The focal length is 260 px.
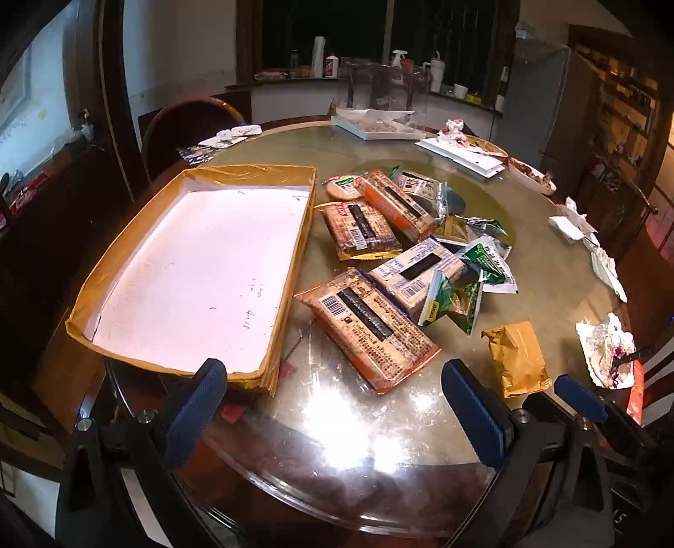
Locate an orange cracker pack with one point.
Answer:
[371, 325]

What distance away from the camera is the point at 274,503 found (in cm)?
14.1

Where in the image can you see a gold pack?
(516,358)

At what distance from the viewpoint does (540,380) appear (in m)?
0.159

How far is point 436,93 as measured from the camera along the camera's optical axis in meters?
1.336

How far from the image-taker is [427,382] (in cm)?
21.8

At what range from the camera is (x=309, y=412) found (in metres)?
0.191

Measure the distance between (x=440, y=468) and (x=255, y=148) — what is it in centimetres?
59.7

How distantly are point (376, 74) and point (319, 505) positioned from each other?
83.8 cm

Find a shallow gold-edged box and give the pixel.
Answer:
[202, 270]

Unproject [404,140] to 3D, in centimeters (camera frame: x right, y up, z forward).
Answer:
(20.7, 42.2, 65.8)

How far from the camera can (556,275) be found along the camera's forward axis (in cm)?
33.1

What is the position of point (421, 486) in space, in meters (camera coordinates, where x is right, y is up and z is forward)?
(0.072, -0.165, 0.157)

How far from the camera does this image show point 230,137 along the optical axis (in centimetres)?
49.9

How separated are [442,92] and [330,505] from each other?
208.3 cm

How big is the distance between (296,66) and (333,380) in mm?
1706

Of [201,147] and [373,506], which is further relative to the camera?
[201,147]

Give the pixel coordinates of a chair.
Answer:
(185, 122)

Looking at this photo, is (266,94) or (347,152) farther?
(266,94)

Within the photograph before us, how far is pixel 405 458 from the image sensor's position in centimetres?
17.3

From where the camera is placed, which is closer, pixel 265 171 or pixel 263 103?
pixel 265 171

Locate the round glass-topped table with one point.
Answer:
(379, 455)

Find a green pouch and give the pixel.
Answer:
[455,295]
